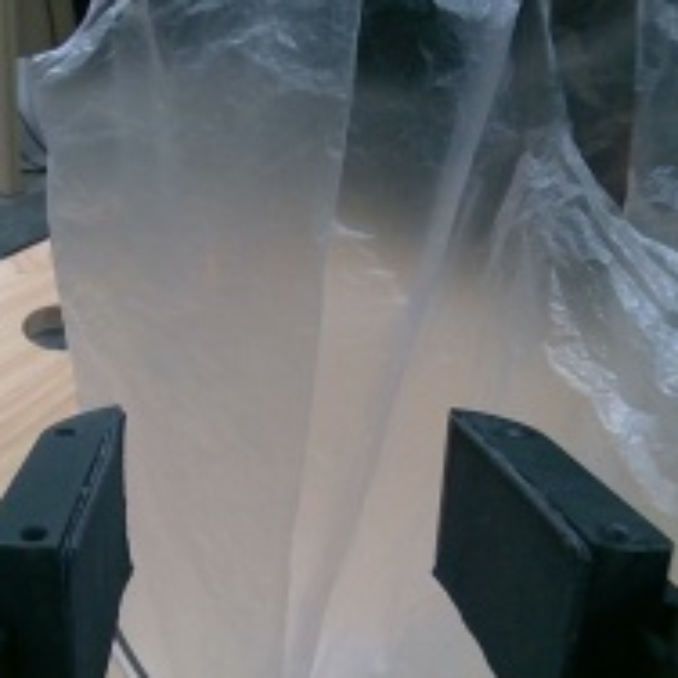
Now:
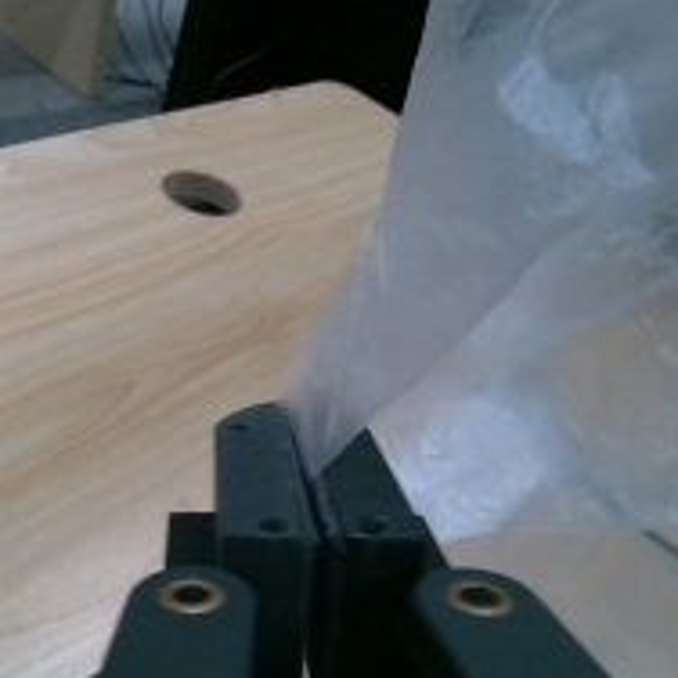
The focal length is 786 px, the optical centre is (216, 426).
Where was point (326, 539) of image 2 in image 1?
on the gripper
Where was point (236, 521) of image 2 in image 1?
on the gripper
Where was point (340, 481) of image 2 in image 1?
on the gripper
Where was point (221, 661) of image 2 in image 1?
on the gripper
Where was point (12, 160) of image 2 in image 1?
out of view
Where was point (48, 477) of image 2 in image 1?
out of view
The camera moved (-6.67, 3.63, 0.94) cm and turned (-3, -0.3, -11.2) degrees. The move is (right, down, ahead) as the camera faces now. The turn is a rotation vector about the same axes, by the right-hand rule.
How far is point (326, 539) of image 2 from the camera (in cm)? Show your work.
Match in image 1: it moves with the camera, so can't triangulate
Depth by eye: about 8.4 cm
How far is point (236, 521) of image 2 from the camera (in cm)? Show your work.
Match in image 1: it moves with the camera, so can't triangulate
Depth by eye: about 8.3 cm
